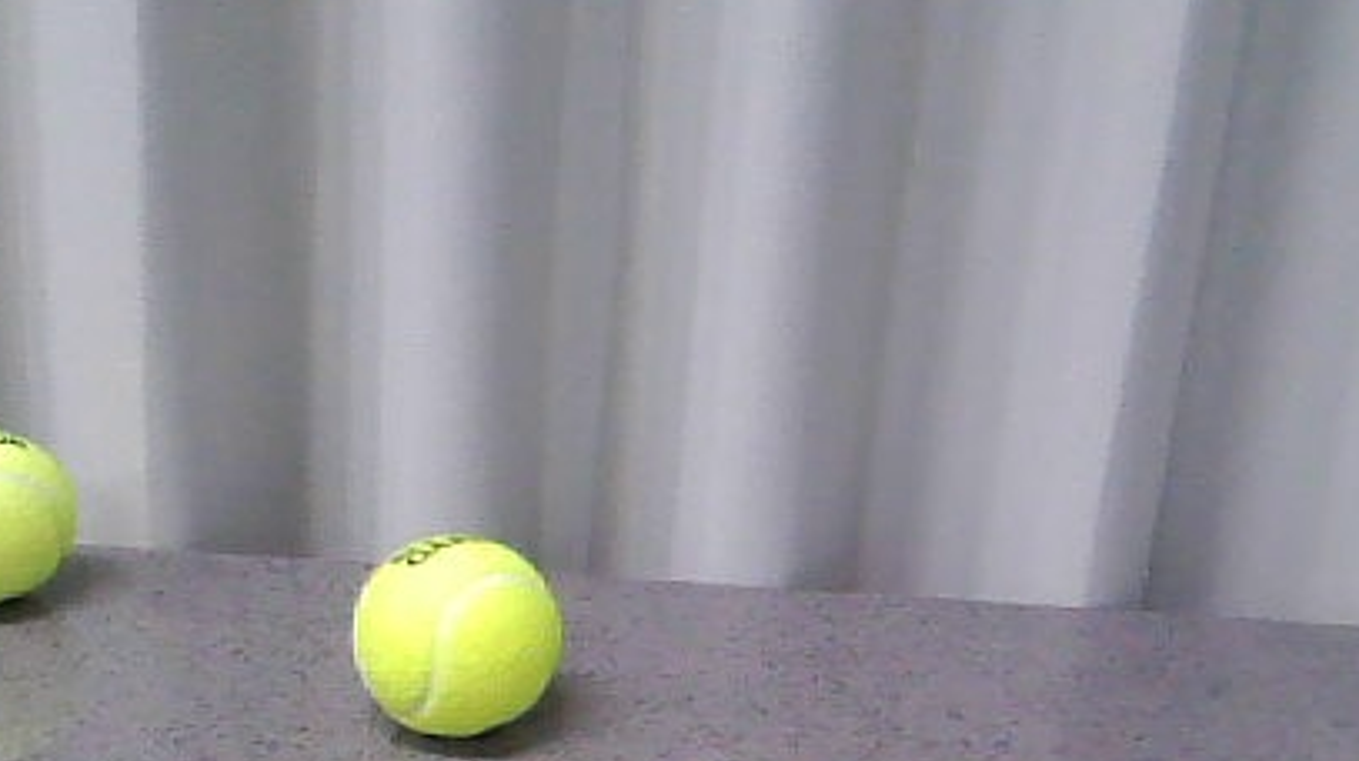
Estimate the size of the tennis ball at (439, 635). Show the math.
True span ≈ 6.7 cm
Endpoints: (355, 635), (562, 635)
Span in the image = 562 - 355 = 207 px
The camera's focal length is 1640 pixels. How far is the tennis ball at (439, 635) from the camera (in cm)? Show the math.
Distance = focal length · true span / span in the image = 1640 · 6.7 / 207 = 53.1 cm
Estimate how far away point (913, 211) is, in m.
0.673
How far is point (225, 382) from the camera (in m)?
0.682
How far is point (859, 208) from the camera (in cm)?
66.1
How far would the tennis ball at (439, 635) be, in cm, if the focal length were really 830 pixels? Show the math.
Distance = focal length · true span / span in the image = 830 · 6.7 / 207 = 26.9 cm
